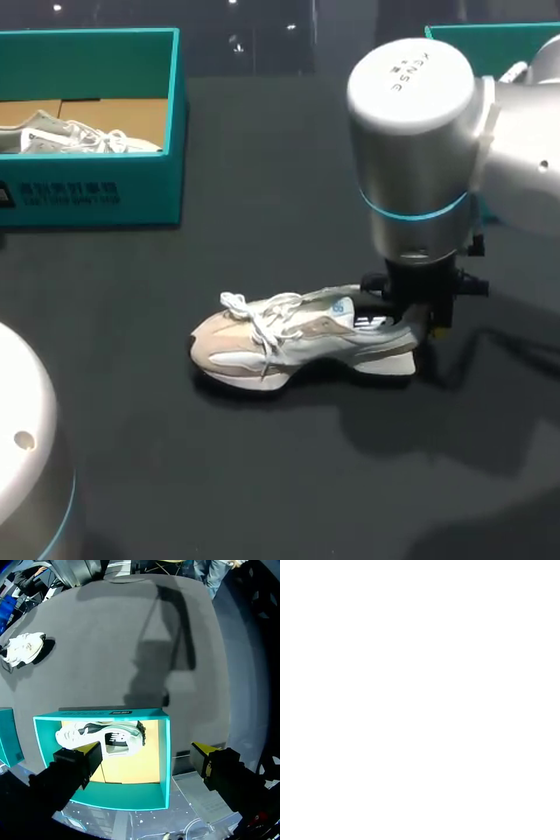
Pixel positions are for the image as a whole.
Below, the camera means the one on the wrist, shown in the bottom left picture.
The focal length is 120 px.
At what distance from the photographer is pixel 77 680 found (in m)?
0.39

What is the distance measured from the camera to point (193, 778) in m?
0.34

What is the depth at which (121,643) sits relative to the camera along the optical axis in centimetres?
37.5

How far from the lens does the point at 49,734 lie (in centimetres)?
32.0

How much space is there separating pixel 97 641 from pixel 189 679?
33.9cm

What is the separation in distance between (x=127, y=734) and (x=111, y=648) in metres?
0.28

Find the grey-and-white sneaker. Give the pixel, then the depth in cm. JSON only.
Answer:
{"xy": [100, 736], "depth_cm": 28.8}

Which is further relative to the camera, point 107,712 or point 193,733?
point 193,733

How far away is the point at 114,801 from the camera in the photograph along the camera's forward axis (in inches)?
11.83

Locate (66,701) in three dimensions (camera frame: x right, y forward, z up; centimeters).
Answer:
(-26.5, 38.9, -0.5)

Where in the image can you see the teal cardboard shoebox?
(164, 759)

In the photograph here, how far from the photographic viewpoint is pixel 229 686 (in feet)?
1.23

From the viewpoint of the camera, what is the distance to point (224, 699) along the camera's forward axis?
0.38 metres

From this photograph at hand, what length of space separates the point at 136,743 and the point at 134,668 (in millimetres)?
223

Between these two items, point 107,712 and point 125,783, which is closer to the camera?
point 107,712

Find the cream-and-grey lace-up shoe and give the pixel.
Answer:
[24,647]

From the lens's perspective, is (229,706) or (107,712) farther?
(229,706)

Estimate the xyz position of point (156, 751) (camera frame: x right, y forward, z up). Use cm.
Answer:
(5.3, 38.7, -17.1)

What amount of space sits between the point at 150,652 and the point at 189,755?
38.0cm

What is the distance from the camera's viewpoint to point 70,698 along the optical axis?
38.8 centimetres
